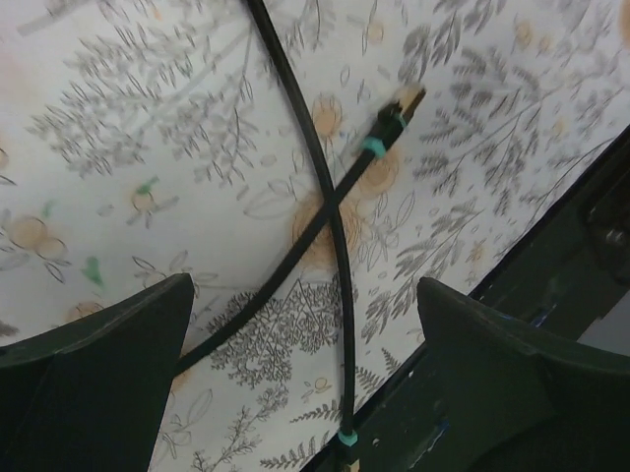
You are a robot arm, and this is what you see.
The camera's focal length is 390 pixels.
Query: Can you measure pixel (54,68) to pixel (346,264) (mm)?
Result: 148 millimeters.
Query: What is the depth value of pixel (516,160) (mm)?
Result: 241 millimeters.
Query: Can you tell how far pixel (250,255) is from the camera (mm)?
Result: 185 millimeters.
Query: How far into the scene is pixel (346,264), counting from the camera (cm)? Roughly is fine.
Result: 20 centimeters.
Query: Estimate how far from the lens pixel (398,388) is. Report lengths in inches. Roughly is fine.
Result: 10 inches.
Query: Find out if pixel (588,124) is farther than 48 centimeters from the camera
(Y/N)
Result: N.
